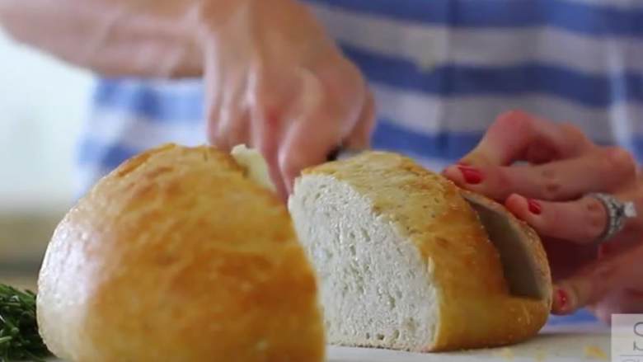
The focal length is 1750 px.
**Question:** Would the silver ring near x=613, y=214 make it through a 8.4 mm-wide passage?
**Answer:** No.

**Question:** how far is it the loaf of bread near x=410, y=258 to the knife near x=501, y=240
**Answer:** Roughly 64 mm.

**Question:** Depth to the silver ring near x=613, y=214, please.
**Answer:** Roughly 919 mm.

